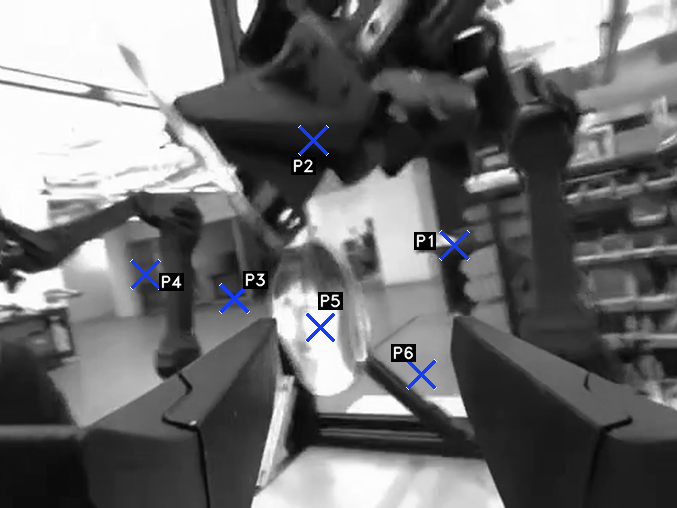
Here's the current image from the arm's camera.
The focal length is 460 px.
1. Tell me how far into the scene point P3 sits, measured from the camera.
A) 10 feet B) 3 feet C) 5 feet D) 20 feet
D) 20 feet
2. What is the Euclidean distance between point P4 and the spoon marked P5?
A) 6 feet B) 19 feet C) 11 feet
B) 19 feet
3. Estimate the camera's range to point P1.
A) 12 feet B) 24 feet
A) 12 feet
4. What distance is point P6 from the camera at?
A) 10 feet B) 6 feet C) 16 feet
A) 10 feet
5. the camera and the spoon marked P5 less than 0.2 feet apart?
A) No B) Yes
A) No
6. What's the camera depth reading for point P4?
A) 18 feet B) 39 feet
A) 18 feet
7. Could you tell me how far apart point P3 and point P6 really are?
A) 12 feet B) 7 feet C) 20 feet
A) 12 feet
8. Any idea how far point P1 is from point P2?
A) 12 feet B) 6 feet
A) 12 feet
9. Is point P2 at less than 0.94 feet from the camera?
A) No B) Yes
B) Yes
